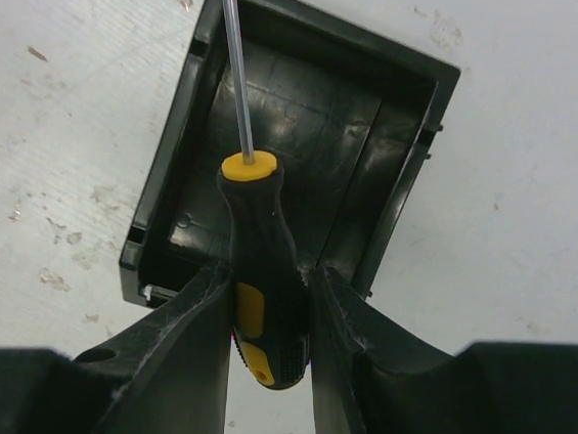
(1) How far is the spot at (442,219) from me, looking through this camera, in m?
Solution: 0.299 m.
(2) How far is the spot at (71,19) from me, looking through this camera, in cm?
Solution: 25.2 cm.
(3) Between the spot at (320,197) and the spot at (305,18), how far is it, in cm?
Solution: 11.9 cm.
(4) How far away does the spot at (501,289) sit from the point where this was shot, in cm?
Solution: 31.5 cm.
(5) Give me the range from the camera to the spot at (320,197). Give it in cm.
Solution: 28.5 cm.
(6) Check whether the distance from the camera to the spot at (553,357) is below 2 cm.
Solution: No.
